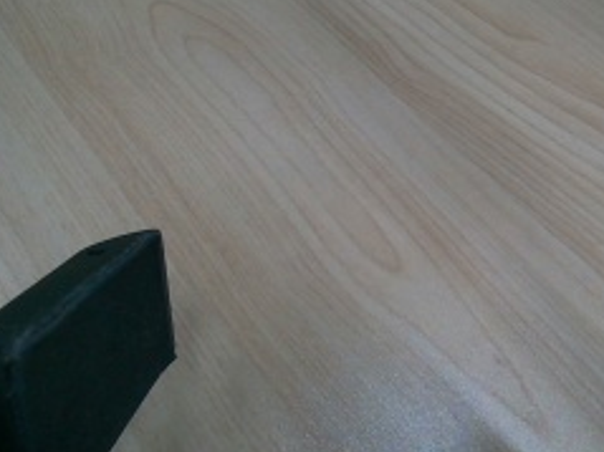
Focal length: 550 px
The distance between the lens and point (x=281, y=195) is one hundred forty-five millimetres.
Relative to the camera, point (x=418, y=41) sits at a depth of one hundred ninety-nine millimetres.
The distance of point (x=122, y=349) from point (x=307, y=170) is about eighty-three millimetres.
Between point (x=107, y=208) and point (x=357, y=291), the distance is sixty-two millimetres.
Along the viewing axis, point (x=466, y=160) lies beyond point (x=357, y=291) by thirty-three millimetres.
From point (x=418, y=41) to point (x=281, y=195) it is ninety-five millimetres.
